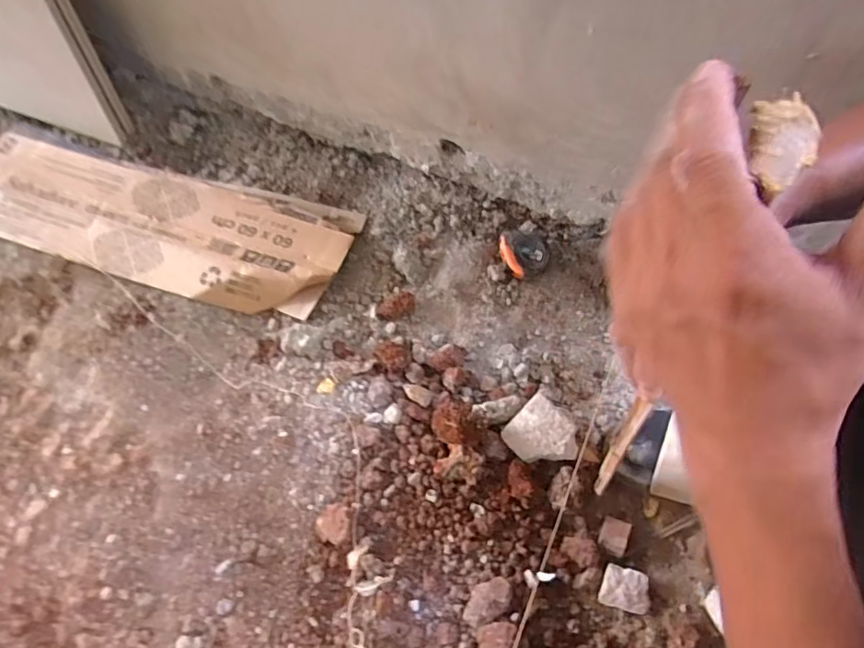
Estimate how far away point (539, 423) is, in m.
0.613
